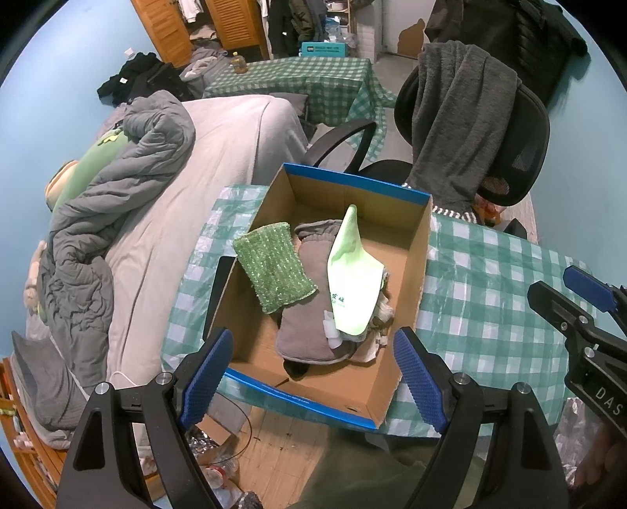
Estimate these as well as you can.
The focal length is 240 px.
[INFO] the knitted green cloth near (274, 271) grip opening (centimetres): 7.1
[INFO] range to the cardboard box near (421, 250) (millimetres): 290
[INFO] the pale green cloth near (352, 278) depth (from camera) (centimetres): 32.5
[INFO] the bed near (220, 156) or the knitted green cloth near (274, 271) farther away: bed
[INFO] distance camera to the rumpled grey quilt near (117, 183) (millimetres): 696
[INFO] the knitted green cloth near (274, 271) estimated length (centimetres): 10.7
